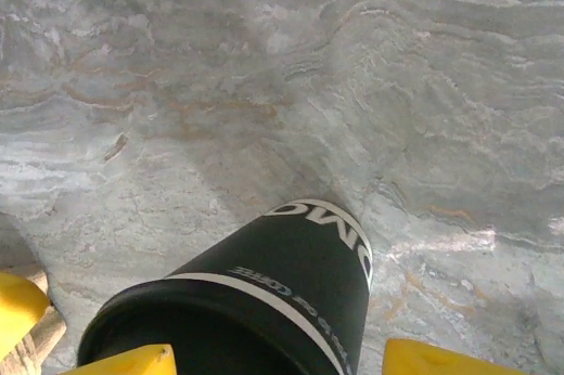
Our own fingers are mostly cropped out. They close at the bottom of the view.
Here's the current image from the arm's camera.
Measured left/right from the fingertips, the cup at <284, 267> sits 2 mm right.
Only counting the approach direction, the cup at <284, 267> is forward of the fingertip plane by 44 mm.
